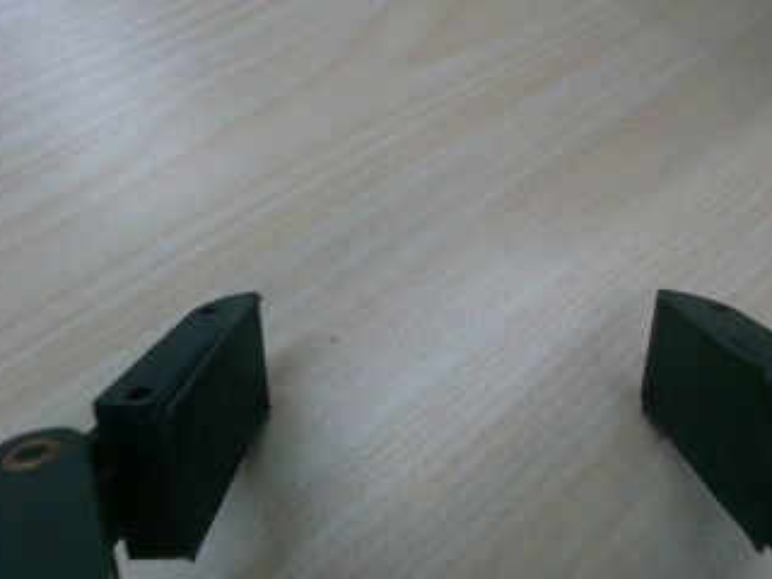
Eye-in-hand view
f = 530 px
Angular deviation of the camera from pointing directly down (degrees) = 28
